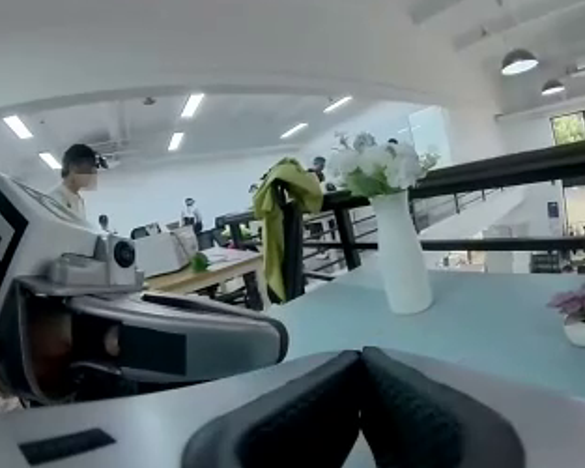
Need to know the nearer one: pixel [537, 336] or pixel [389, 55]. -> pixel [537, 336]
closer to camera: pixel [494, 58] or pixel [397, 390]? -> pixel [397, 390]
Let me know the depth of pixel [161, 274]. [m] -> 1.77 m
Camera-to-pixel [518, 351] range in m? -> 0.29 m
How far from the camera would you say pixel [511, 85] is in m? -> 4.13 m
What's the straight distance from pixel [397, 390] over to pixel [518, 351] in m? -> 0.36 m
